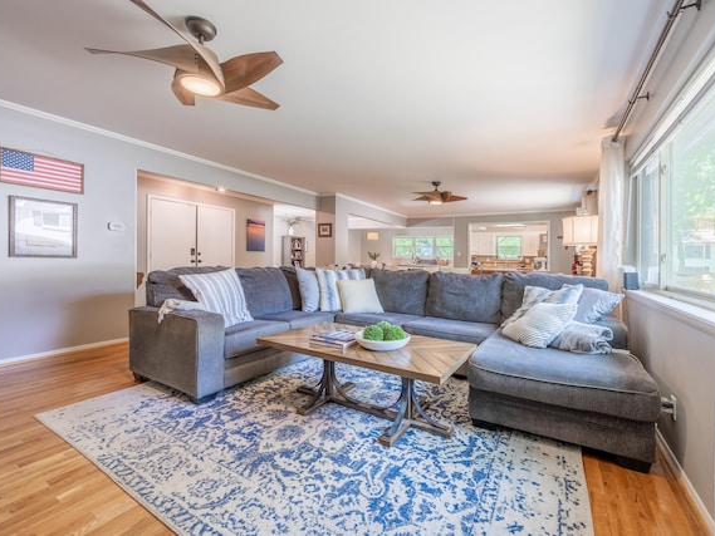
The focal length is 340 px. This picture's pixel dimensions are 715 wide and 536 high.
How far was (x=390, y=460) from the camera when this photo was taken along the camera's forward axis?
67.9 inches

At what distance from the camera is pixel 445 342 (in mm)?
2264

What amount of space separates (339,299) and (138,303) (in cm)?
351

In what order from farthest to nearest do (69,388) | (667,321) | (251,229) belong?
(251,229) > (69,388) > (667,321)

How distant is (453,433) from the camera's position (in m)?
1.97

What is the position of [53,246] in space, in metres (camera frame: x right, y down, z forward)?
(-3.09, -0.22, 3.50)

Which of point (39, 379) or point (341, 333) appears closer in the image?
point (341, 333)

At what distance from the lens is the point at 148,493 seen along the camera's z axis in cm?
150

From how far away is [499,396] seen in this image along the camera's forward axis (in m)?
1.95

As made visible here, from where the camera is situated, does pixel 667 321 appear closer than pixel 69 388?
Yes

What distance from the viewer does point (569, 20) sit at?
186 cm

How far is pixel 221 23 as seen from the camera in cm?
197

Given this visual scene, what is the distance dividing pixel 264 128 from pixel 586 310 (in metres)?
3.40

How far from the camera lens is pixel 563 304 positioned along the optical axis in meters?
2.39

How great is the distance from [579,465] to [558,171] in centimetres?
447

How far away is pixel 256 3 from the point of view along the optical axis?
5.92 ft

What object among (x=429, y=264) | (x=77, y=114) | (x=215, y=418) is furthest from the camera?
(x=429, y=264)

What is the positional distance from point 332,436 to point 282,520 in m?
0.64

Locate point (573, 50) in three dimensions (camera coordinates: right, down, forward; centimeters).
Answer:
(139, -140, 212)

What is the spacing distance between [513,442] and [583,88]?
265 cm

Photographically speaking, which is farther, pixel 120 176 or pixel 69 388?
pixel 120 176

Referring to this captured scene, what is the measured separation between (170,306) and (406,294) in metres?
2.27

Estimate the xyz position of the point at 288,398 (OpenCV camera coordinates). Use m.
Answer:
(-0.50, 0.96, 2.47)
